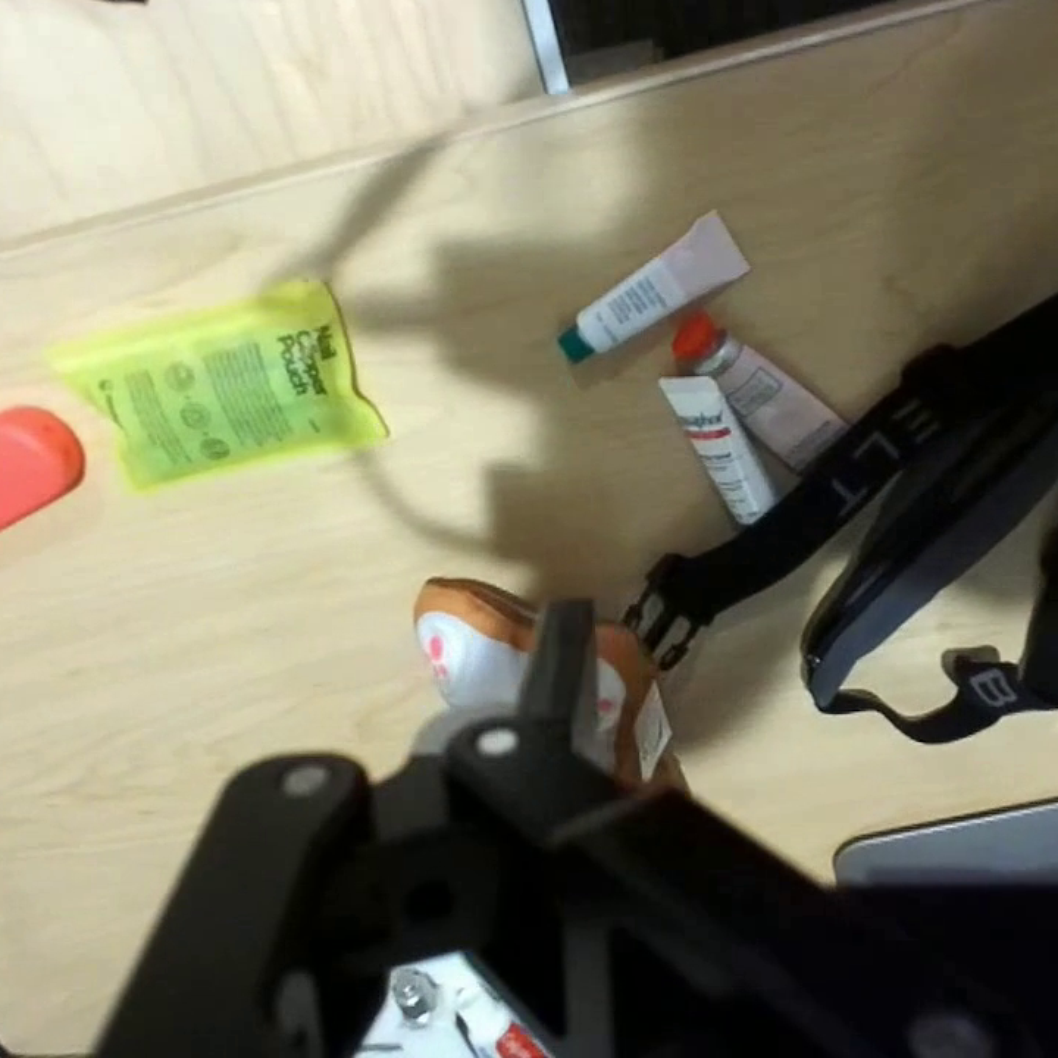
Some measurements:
width (the yellow-green pouch) (cm): 5.5
the yellow-green pouch longest dimension (cm): 8.9
